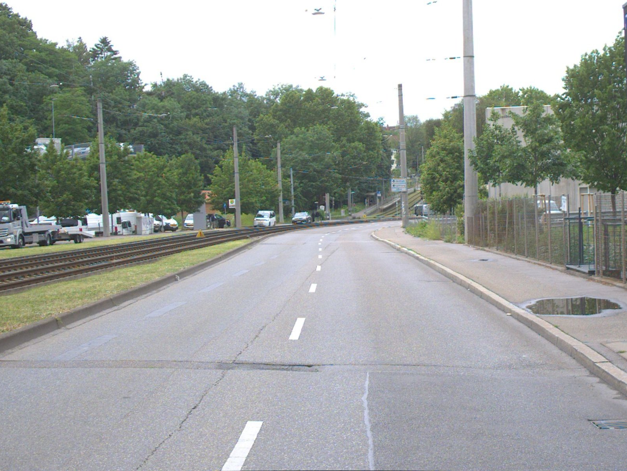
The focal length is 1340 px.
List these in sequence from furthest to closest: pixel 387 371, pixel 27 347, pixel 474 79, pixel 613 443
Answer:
pixel 474 79 > pixel 27 347 > pixel 387 371 > pixel 613 443

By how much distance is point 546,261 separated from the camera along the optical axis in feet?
109

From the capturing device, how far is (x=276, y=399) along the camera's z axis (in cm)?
1105

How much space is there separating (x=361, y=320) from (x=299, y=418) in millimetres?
8618

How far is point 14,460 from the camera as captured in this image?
27.4 ft

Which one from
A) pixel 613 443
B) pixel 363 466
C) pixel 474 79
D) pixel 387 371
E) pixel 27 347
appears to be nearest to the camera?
pixel 363 466

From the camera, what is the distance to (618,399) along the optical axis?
11.4 meters

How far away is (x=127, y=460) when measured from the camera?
8272 mm

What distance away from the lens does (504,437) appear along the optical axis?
9375 mm

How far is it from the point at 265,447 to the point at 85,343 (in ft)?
23.5

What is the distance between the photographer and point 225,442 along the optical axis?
9.06m

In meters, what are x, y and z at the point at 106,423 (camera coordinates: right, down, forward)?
(-1.52, 1.36, 9.84)

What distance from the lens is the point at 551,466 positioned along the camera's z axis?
8179mm

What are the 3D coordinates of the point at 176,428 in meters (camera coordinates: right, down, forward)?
(-0.98, 1.37, 9.61)

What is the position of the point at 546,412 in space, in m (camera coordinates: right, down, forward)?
(1.84, 1.39, 10.58)

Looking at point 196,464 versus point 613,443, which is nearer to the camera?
point 196,464

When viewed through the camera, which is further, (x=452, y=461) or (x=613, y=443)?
(x=613, y=443)

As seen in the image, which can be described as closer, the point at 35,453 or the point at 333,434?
the point at 35,453

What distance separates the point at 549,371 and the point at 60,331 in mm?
6272

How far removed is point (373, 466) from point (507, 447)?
3.70 ft

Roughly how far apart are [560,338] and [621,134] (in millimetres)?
41038

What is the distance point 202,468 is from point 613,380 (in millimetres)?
5500

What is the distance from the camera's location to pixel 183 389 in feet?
38.3
